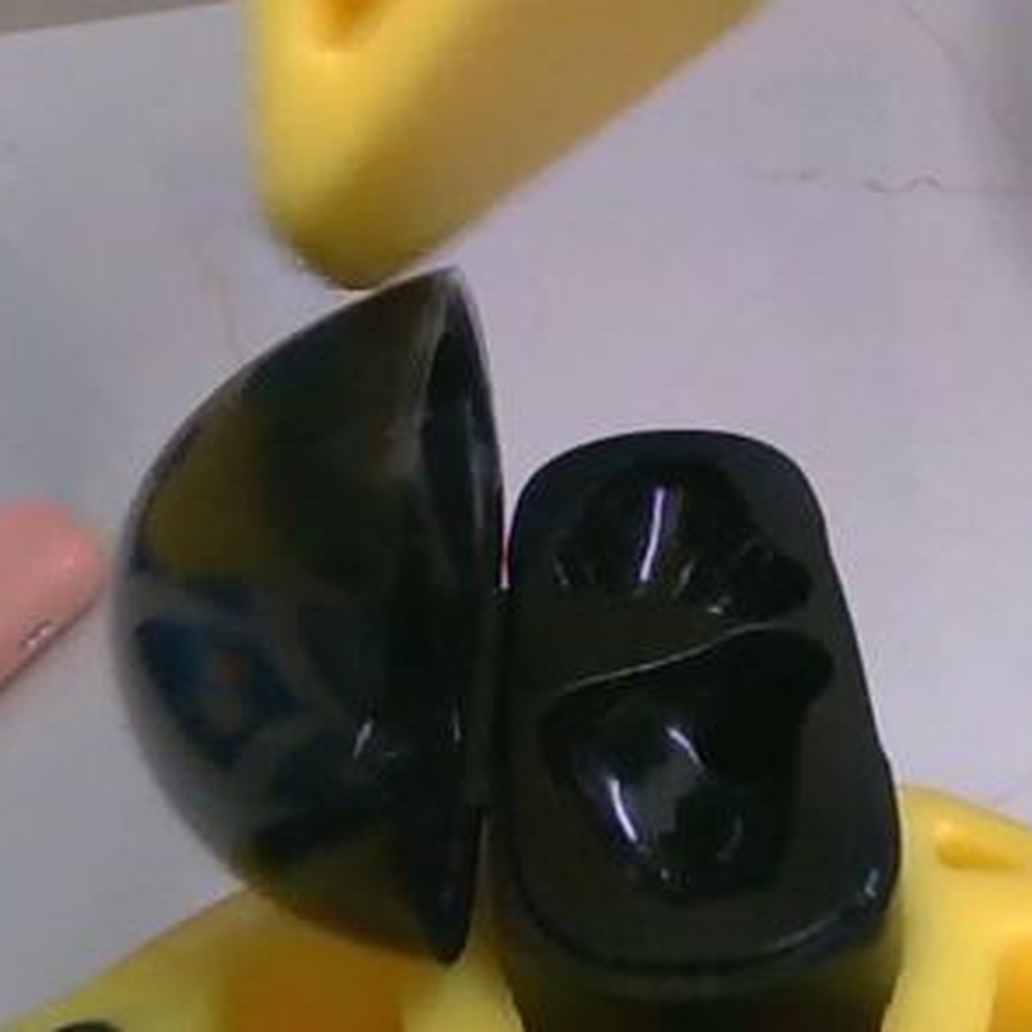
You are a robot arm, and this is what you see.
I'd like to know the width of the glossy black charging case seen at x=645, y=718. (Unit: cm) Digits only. 4.1
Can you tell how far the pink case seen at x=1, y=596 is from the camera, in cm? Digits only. 37.1
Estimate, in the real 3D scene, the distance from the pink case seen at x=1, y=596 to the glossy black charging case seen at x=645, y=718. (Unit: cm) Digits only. 35.2
